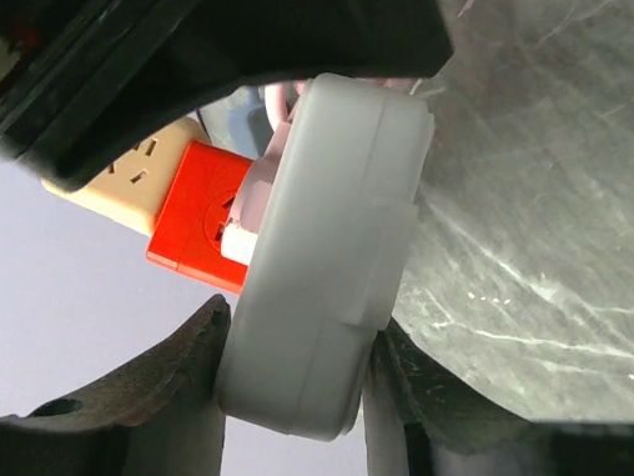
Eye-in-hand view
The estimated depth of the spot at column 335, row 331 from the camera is 11.6 cm.
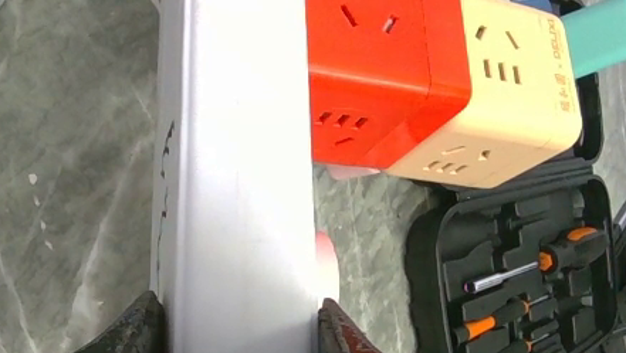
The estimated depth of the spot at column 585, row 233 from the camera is 52.3 cm.
